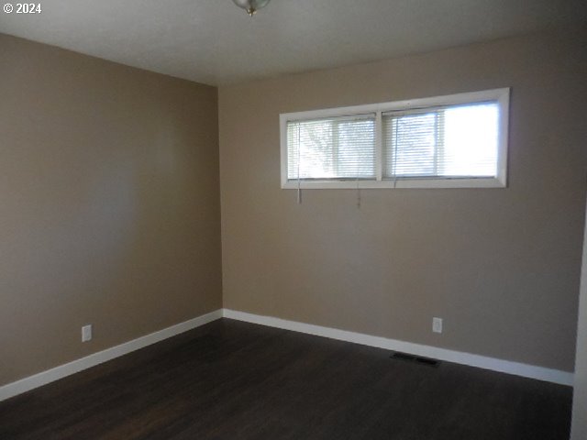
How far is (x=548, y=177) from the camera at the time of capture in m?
3.06

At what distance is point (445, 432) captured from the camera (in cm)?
258

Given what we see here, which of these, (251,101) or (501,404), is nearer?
(501,404)

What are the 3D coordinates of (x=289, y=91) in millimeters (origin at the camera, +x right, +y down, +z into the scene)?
(-39, -1225, 4180)

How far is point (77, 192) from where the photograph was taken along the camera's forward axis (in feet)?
11.1

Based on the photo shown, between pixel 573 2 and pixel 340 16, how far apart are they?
1.32 meters

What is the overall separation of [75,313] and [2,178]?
114 cm

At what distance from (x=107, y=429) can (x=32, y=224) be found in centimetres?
150

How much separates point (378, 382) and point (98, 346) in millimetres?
2241

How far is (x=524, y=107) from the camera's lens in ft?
10.2

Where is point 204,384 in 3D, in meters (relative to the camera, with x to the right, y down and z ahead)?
(-0.64, 1.20, 3.21)

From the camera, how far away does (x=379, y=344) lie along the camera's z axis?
12.7ft

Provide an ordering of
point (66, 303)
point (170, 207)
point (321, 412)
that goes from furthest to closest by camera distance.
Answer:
1. point (170, 207)
2. point (66, 303)
3. point (321, 412)

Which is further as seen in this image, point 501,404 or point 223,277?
point 223,277

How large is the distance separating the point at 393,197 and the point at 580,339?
1.83m

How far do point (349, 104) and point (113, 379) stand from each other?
293 centimetres

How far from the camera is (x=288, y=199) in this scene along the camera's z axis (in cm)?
429

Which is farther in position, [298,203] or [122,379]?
[298,203]

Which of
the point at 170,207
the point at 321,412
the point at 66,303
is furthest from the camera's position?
the point at 170,207

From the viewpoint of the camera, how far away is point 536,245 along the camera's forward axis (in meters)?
3.14

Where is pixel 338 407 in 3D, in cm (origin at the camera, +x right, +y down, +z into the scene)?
(29, 122, 286)

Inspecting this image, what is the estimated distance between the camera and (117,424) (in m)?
2.69

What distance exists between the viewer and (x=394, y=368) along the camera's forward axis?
3.44 meters
